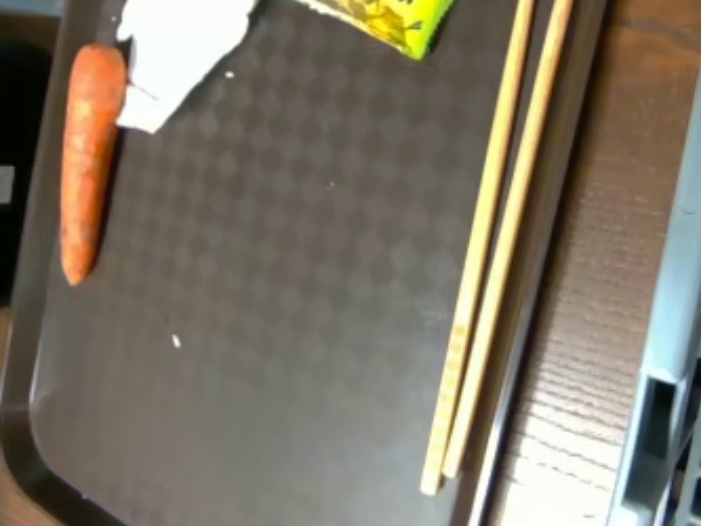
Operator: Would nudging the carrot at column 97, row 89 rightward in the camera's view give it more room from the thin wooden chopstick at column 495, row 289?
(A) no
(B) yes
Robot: (A)
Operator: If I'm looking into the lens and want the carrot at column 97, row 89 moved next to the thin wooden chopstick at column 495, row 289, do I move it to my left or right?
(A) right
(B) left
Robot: (B)
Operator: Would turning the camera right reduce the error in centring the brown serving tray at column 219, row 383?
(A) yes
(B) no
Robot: (B)
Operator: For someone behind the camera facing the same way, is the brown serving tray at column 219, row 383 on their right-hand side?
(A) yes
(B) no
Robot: (B)
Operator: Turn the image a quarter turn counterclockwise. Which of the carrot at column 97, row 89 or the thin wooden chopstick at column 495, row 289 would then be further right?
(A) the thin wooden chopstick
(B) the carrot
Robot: (A)
